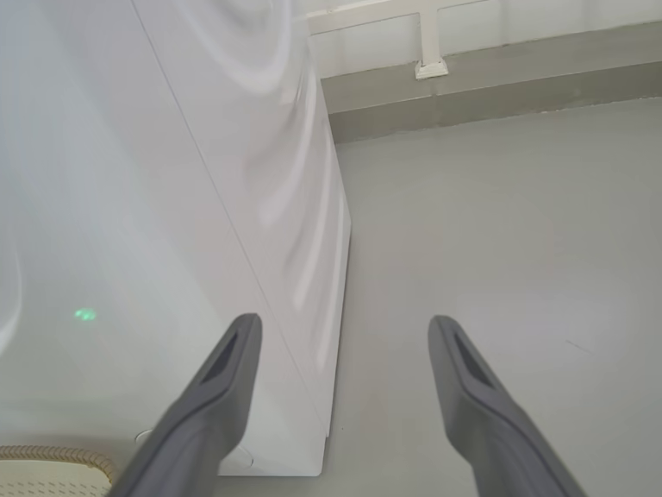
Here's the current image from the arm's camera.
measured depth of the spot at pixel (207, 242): 23.0 cm
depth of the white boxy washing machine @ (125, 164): 18.2 cm
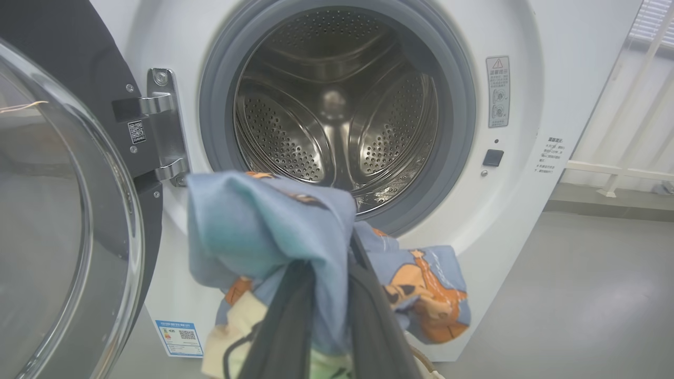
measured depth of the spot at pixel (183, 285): 42.1 cm
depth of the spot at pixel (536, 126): 28.9 cm
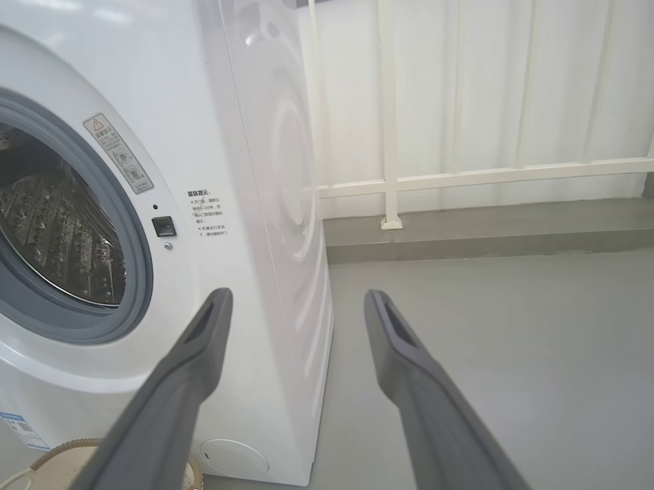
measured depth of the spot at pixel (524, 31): 95.9 cm
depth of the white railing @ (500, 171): 109.0 cm
